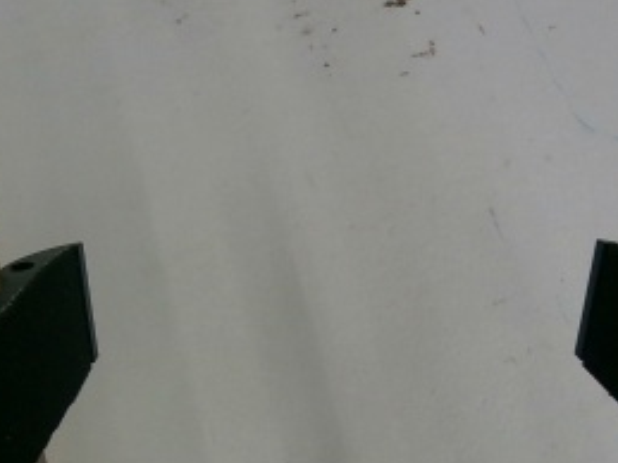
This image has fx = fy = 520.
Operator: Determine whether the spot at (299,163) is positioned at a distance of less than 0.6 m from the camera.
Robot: Yes.
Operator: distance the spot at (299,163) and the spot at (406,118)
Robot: 0.062 m.
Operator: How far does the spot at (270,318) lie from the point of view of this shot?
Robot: 0.248 m.
